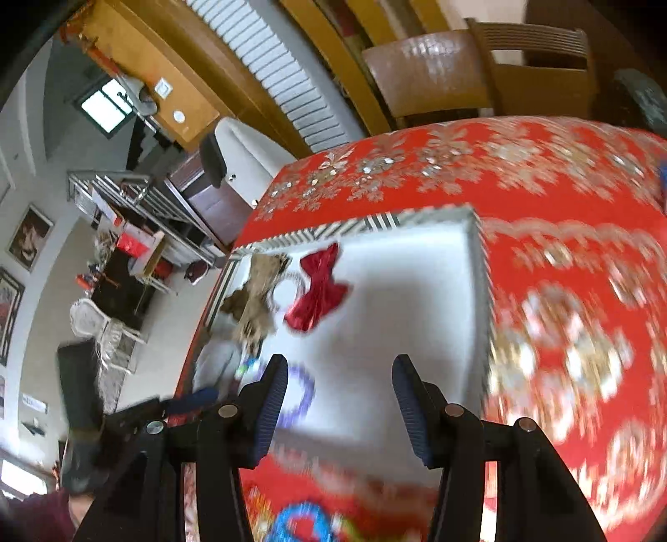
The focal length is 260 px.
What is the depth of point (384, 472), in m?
0.165
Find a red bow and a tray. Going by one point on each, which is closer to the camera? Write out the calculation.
Red bow: pixel (316, 292), depth ≈ 27.8 cm
Tray: pixel (479, 267), depth ≈ 19.8 cm
Depths: 19.8 < 27.8
Closer to the camera: tray
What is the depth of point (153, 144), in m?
2.480
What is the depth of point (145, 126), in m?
2.243
